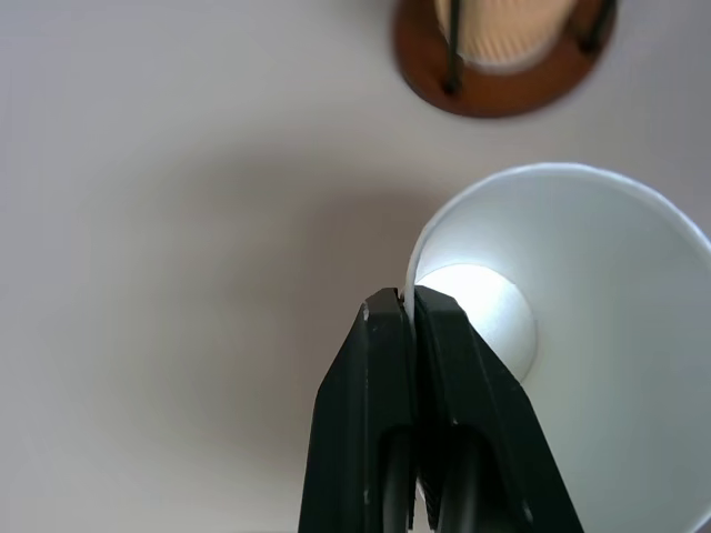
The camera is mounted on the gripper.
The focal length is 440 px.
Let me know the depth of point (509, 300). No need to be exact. about 15 cm
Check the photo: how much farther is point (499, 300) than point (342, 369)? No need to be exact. about 8 cm
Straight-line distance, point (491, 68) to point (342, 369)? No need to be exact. about 19 cm
